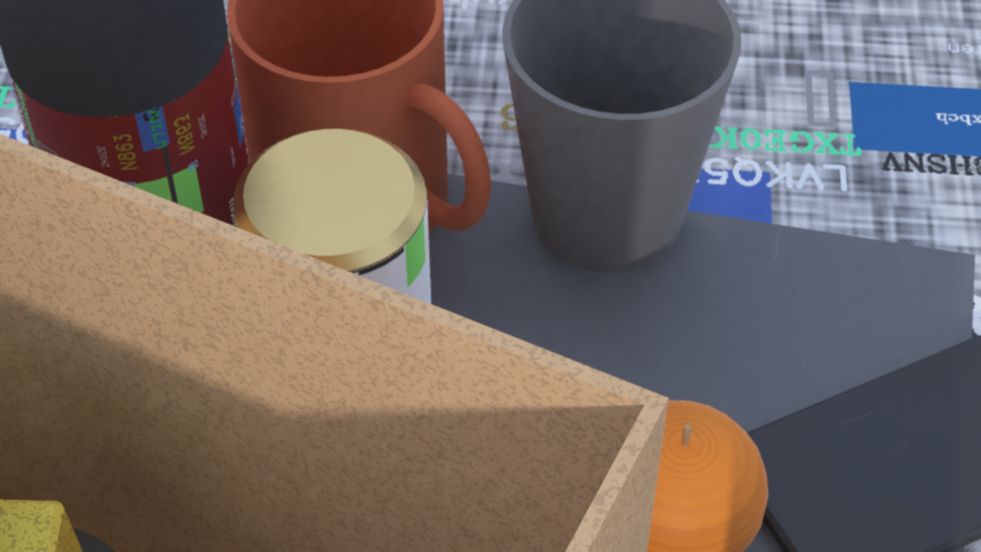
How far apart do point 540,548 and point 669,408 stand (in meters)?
0.141

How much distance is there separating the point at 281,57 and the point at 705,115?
18.8 cm

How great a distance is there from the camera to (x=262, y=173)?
0.592m

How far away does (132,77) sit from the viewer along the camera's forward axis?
1.836 feet

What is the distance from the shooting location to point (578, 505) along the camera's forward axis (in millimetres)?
459

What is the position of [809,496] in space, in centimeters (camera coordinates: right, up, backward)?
(11.9, -8.2, -64.4)

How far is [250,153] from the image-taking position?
708 mm

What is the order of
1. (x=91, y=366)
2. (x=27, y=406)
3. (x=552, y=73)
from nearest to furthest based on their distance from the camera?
(x=91, y=366) < (x=27, y=406) < (x=552, y=73)

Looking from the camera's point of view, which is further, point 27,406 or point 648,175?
point 648,175

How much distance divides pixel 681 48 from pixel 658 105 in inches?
1.31

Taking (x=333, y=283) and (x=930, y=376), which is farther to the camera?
(x=930, y=376)

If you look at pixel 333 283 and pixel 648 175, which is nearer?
pixel 333 283

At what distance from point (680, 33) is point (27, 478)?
307 millimetres

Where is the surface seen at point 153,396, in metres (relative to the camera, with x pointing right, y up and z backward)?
(-0.103, -0.037, -0.528)

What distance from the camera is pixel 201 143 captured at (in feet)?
1.963

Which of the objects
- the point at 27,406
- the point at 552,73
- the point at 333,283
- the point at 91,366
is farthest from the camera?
the point at 552,73

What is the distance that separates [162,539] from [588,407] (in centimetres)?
23.5

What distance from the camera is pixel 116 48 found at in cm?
54.8

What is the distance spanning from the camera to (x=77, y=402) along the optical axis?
0.556 metres

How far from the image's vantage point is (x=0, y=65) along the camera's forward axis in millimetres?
801

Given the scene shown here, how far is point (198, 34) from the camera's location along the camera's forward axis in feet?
1.862

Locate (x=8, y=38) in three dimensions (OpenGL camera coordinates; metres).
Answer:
(-0.155, 0.077, -0.559)

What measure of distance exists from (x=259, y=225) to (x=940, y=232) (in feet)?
1.027
